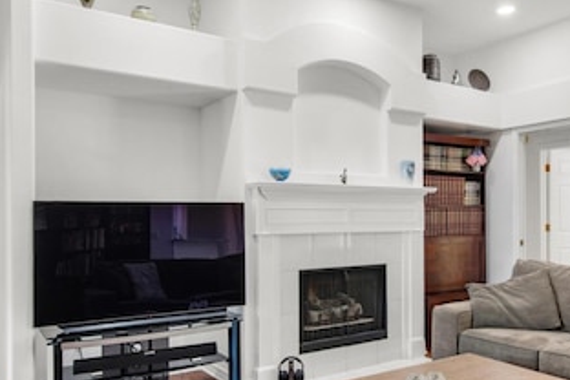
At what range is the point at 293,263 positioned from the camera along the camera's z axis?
4.04 meters

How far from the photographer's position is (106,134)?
14.1 feet

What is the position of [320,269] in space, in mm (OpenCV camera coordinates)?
(285, 593, 4147)

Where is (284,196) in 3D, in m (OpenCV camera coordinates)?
(0.01, 0.05, 3.97)

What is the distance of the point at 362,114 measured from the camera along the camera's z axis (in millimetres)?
4535

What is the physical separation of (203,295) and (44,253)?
37.3 inches

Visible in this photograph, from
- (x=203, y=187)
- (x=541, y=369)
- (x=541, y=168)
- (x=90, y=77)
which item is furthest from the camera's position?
(x=541, y=168)

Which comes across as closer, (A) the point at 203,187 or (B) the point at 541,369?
(B) the point at 541,369

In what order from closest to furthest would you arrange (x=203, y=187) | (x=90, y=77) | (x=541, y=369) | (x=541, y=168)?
1. (x=541, y=369)
2. (x=90, y=77)
3. (x=203, y=187)
4. (x=541, y=168)

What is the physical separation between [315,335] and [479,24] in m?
3.26

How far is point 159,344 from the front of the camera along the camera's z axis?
13.3ft

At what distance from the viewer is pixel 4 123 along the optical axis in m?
3.45

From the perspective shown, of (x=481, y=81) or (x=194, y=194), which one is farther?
(x=481, y=81)

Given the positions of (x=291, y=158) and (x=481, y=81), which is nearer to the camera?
(x=291, y=158)

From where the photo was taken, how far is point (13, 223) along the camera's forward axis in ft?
10.7

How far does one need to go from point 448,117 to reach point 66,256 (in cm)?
343

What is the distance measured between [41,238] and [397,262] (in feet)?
8.47

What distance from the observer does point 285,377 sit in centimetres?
364

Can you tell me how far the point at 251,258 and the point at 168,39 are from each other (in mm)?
1547

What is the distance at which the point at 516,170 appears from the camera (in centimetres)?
530

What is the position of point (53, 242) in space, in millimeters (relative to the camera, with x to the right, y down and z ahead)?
(-1241, 288, 3270)

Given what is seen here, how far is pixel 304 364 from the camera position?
4066 mm

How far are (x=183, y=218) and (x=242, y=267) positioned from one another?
1.69ft
